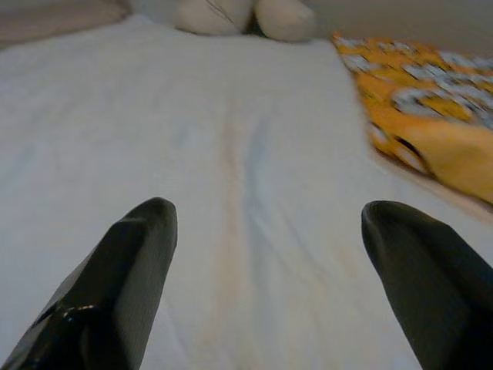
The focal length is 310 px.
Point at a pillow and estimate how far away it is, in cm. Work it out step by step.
Position in the image: (286, 21)
Opposite edges: (258, 21), (315, 21)
Size in pixels = 315 − 258 = 57 px
Actual size ≈ 18.2 cm
Depth = focal length × actual size / size in pixels = 310 × 18.2 / 57 = 99.0 cm
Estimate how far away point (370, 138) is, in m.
0.46
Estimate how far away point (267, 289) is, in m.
0.24
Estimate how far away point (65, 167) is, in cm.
34.3
